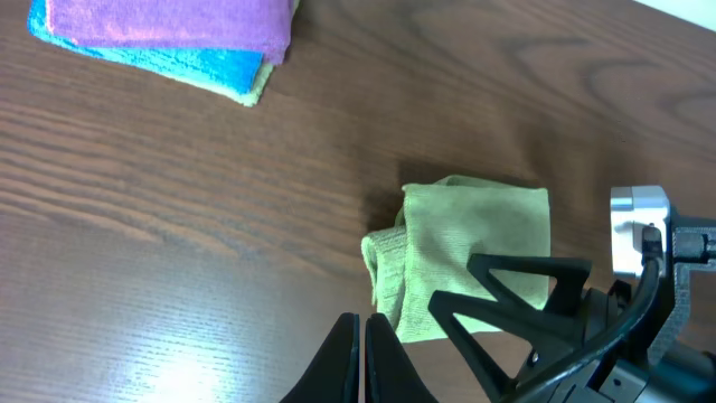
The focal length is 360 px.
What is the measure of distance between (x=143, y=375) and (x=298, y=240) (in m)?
0.152

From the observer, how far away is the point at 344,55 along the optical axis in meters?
0.323

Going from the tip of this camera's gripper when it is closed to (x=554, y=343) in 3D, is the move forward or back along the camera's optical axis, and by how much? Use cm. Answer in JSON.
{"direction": "forward", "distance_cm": 7.5}

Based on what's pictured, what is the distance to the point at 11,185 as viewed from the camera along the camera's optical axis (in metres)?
0.264

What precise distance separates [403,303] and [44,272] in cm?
26.5

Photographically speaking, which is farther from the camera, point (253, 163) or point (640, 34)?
point (640, 34)

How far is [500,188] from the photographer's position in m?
0.309

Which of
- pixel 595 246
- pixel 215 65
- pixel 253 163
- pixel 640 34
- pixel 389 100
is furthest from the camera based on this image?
pixel 640 34

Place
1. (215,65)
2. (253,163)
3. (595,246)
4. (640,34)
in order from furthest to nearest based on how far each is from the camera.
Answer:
(640,34) > (595,246) > (253,163) > (215,65)

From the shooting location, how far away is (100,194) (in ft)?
0.901

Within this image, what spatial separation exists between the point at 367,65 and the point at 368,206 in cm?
12.7

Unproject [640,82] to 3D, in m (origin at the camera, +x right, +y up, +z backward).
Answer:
(0.302, 0.130, -0.388)

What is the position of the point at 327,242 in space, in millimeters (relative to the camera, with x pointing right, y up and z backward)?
(-28, -34, -306)

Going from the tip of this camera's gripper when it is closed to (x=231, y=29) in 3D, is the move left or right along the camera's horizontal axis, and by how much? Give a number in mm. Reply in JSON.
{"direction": "left", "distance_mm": 81}

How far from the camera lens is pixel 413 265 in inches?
10.61

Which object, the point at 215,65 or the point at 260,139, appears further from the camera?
the point at 260,139

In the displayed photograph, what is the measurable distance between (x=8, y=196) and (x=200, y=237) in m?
0.137

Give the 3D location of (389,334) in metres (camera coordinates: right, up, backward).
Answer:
(0.006, -0.029, -0.079)

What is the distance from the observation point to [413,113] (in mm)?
332

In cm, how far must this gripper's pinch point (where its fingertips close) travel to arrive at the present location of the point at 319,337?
22.0

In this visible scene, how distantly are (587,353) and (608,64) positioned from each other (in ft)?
1.150

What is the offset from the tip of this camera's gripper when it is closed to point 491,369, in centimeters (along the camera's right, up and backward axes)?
(7.4, -6.0, -10.6)

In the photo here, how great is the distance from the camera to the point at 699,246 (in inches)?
6.26

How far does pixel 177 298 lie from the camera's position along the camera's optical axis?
11.01 inches

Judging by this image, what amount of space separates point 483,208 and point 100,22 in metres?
0.292

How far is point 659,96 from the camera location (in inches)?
15.42

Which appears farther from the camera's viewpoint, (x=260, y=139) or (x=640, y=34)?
(x=640, y=34)
